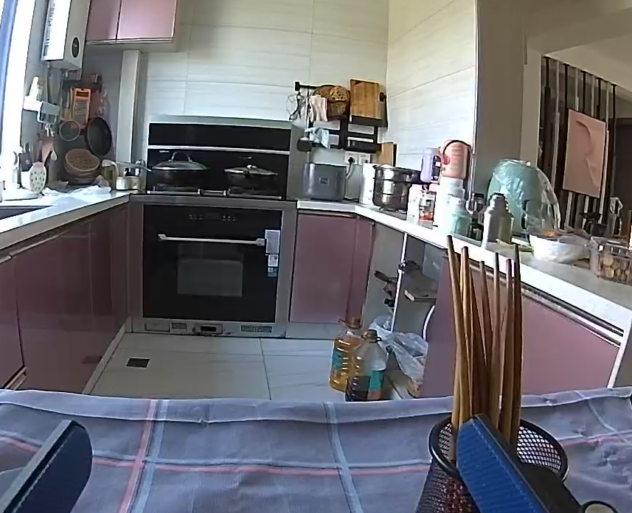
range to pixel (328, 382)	2.1 m
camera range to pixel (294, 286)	2.5 m
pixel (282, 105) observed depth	2.9 m
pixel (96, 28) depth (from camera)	2.3 m
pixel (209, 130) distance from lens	2.7 m
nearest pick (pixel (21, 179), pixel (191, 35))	pixel (21, 179)
